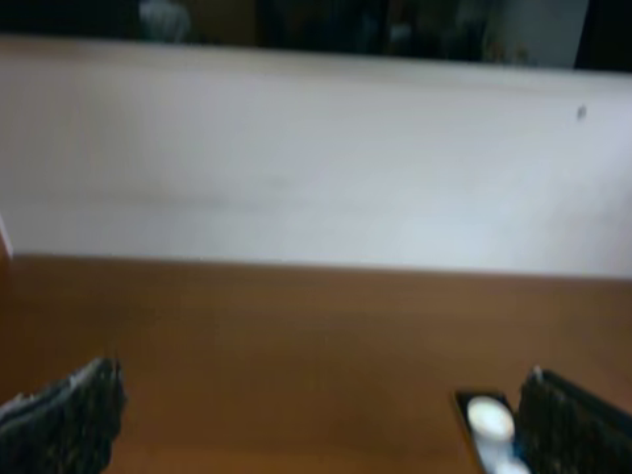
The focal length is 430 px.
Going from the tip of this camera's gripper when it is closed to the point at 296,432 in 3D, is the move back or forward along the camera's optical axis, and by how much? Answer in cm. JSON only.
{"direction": "forward", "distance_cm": 41.1}

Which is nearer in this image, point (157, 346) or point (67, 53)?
point (157, 346)

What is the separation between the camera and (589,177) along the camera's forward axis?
0.780m

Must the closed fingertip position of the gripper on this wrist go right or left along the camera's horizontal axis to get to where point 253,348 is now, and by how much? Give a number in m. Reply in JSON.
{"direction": "left", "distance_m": 0.094}

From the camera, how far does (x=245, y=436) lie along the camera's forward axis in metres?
0.499

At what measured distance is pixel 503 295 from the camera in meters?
0.792

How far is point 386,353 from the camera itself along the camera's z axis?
0.639m

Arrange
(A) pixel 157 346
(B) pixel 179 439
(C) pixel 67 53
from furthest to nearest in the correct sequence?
(C) pixel 67 53
(A) pixel 157 346
(B) pixel 179 439

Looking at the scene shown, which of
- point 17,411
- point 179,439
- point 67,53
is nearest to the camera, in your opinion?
point 17,411

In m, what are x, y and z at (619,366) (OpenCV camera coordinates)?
(0.466, 0.199, 0.634)

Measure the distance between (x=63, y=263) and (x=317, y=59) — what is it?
591 mm

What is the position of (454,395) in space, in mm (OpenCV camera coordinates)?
(188, 215, 570)

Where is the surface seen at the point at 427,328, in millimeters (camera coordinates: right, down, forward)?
(183, 150, 695)

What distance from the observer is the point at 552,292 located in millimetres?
811

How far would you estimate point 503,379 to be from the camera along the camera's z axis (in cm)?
59.9

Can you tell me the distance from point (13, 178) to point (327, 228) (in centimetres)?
56.3

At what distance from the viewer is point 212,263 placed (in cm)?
83.4

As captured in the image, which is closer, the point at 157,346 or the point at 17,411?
the point at 17,411

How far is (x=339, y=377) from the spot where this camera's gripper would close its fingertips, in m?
0.521

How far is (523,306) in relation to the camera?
0.765 metres

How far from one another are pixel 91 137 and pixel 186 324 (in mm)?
360

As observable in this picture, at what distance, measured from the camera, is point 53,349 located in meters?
0.607

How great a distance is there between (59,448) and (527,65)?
2.965ft

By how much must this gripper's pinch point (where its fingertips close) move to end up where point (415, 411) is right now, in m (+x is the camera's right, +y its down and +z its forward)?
(0.125, 0.190, 0.447)

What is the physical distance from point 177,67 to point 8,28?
317 millimetres

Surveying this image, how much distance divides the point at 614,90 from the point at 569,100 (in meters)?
0.078

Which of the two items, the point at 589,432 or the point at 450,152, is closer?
the point at 589,432
